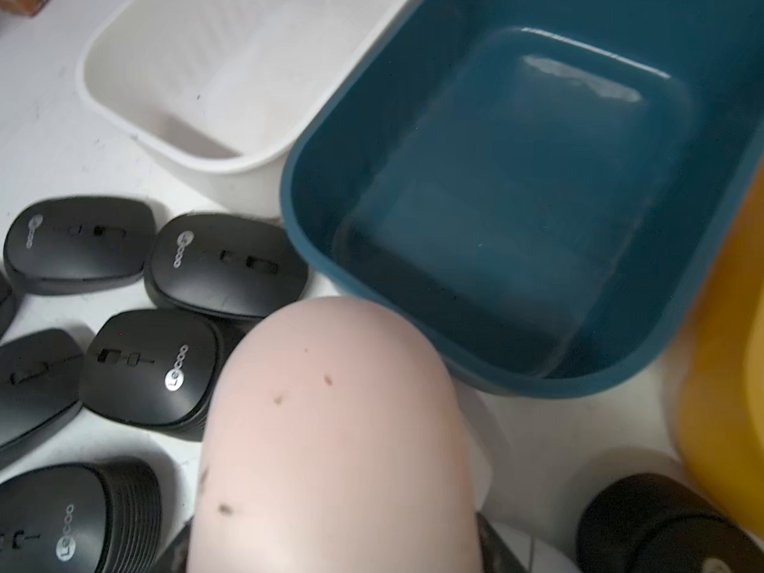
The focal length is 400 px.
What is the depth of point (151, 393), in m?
0.195
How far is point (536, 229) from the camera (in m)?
0.223
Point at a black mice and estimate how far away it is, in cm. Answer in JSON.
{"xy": [151, 364], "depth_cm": 19.9}
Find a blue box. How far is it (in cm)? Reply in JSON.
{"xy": [545, 183], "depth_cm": 23.3}
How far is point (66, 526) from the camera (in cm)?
17.8
